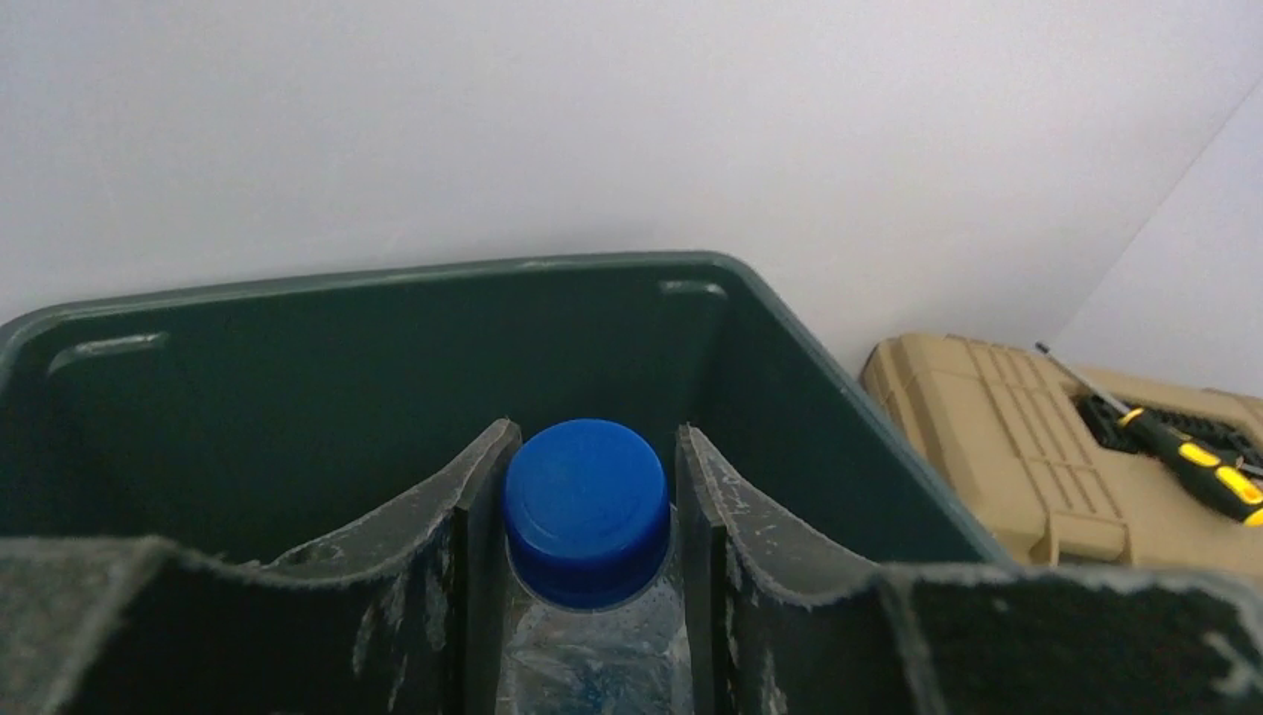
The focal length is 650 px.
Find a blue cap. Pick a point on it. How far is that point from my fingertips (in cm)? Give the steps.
Where the fingertips would meet: at (603, 437), depth ~ 14.9 cm
Blue cap: at (586, 480), depth ~ 11.3 cm
Ahead = object depth - fingertip depth = 11.3 - 14.9 = -3.6 cm
Right of the fingertips ~ -0.2 cm
Down from the fingertips ~ 0.3 cm
Distance = sqrt(ahead**2 + right**2 + down**2) = sqrt((-3.6)**2 + (-0.2)**2 + 0.3**2) = 3.6 cm
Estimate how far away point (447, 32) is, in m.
0.25
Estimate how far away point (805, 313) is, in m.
0.49
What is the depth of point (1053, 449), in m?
0.47
